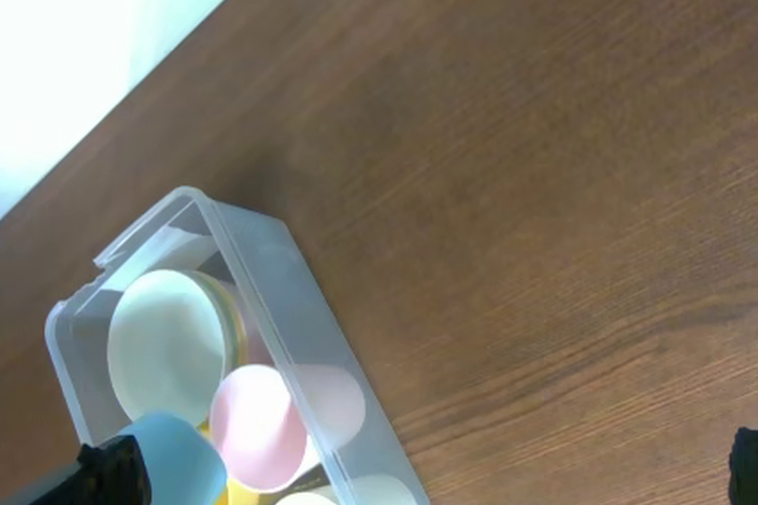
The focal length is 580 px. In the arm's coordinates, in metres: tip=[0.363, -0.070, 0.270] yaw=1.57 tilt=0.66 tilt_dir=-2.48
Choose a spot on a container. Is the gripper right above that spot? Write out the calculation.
Container: at (254, 266)
Where the gripper would land: (625, 348)
Gap right in the image: about -0.225 m
Gap up in the image: about 0.049 m
Image right, in the arm's axes = (cos(yaw), sin(yaw)) = (cos(1.57), sin(1.57)) = (0.001, 1.000)
Image up, in the arm's axes = (-sin(yaw), cos(yaw)) = (-1.000, 0.001)
Move = gap right * image right + gap up * image up = -0.225 * (0.001, 1.000) + 0.049 * (-1.000, 0.001) = (-0.049, -0.225) m
Target = tip + move = (0.363, -0.070) + (-0.049, -0.225) = (0.314, -0.295) m
Length of the move = sqrt((-0.049)^2 + (-0.225)^2) = 0.230 m
Lined up (within 0.02 m)? 0.230 >= 0.02, so no
